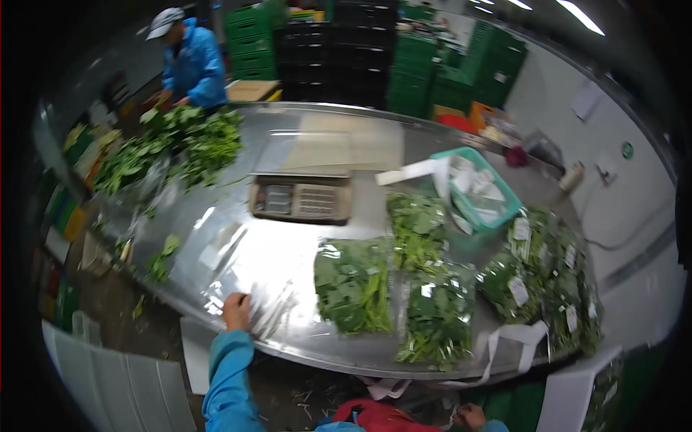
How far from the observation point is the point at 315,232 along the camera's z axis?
2.207 ft

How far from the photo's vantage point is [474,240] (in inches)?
27.32

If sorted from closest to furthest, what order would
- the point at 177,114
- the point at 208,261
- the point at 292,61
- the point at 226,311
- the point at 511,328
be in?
1. the point at 226,311
2. the point at 511,328
3. the point at 208,261
4. the point at 177,114
5. the point at 292,61

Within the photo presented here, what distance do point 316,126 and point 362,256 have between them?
20.38 inches

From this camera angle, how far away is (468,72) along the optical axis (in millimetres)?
1706

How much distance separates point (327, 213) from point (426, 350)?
19.54 inches

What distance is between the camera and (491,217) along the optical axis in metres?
0.711

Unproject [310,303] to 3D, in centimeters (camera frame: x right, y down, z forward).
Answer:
(-13.2, 25.0, 57.6)

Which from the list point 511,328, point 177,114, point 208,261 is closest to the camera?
point 511,328

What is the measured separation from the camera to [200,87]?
0.837 meters

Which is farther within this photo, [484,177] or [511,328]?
[484,177]

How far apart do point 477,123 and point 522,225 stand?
1.336m

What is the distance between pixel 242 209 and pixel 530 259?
3.337 feet

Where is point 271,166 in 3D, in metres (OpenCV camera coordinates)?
(-0.281, -0.155, 0.671)

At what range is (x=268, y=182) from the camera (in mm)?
679

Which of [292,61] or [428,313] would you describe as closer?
[428,313]

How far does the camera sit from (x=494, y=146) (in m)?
1.029

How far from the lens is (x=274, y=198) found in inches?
26.85

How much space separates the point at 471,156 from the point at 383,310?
0.706 m

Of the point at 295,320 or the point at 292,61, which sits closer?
the point at 295,320

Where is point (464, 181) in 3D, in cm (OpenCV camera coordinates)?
(40.7, -12.6, 76.7)

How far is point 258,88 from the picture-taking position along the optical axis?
1451 millimetres

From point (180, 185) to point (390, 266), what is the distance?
93.9 centimetres
